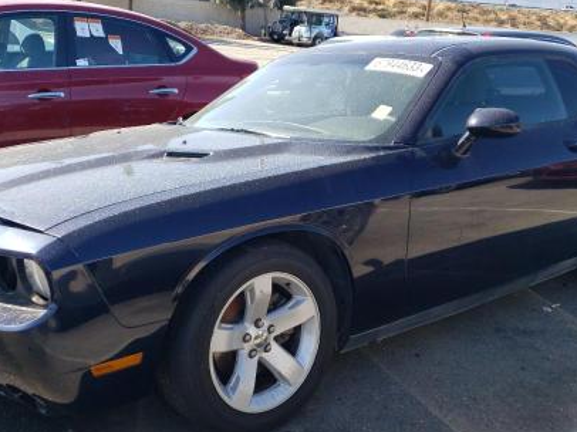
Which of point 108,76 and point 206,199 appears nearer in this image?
point 206,199

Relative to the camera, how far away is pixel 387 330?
3.09 metres

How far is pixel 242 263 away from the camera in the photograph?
248 centimetres

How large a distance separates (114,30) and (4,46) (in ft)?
2.99

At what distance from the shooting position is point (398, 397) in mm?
3049

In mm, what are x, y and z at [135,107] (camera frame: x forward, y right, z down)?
(5856, -1283, -912)

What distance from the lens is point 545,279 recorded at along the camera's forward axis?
3.89 meters

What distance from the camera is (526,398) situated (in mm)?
3100

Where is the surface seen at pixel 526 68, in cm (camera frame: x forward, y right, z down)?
(382, 130, -80)

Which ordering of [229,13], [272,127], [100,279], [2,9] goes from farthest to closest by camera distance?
1. [229,13]
2. [2,9]
3. [272,127]
4. [100,279]

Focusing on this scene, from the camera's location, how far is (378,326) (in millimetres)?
3057

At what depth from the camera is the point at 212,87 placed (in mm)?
6272

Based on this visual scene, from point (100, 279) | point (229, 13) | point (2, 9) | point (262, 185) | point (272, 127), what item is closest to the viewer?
point (100, 279)

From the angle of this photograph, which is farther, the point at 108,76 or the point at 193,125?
the point at 108,76

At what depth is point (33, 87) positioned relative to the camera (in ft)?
17.5

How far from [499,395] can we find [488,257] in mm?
673

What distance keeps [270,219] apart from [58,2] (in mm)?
3931

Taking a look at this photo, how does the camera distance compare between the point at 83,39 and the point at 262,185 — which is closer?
the point at 262,185

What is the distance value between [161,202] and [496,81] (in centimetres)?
204

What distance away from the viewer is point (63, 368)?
2199mm

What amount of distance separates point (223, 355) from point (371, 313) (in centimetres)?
71

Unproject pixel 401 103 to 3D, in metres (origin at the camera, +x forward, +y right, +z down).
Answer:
(3.25, 0.53, -0.53)

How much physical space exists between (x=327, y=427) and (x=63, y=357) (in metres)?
1.13
